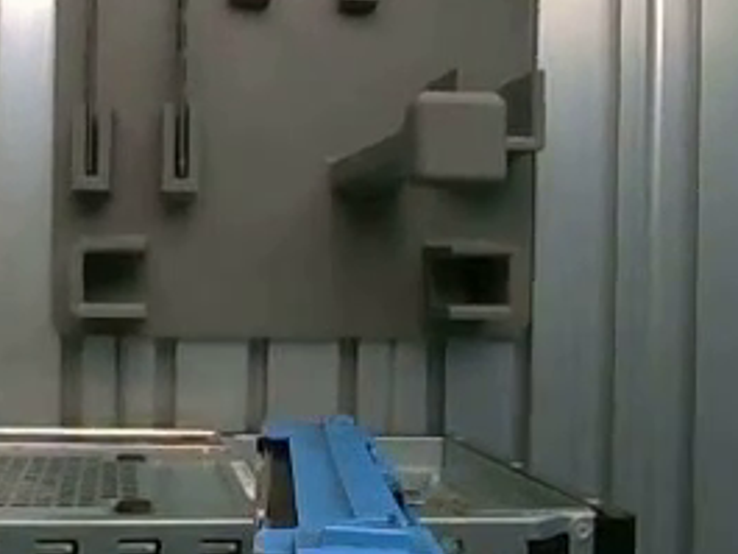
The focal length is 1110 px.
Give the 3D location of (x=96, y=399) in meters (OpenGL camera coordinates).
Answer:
(-0.116, -0.052, -0.460)

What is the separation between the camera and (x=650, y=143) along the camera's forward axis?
1.694 ft

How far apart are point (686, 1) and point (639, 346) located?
0.162 meters

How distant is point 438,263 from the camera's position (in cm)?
47.0

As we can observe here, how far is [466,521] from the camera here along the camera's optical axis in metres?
0.315

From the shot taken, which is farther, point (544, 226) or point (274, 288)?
point (544, 226)

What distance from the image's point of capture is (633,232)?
20.22 inches

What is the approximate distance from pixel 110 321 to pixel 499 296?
16.2 centimetres

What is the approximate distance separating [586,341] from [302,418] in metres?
0.135

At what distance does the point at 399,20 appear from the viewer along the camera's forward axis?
48.2cm

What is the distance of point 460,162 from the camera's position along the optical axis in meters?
0.343

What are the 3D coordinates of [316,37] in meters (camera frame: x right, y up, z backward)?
(-0.023, 0.103, -0.473)

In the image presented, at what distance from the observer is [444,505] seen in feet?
1.152

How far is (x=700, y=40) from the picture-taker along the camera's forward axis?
20.55 inches

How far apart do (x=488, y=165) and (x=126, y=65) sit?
0.605 feet

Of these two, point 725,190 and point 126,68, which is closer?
point 126,68

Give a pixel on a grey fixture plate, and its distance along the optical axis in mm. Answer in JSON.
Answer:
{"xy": [288, 70], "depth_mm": 470}

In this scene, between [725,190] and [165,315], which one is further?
[725,190]
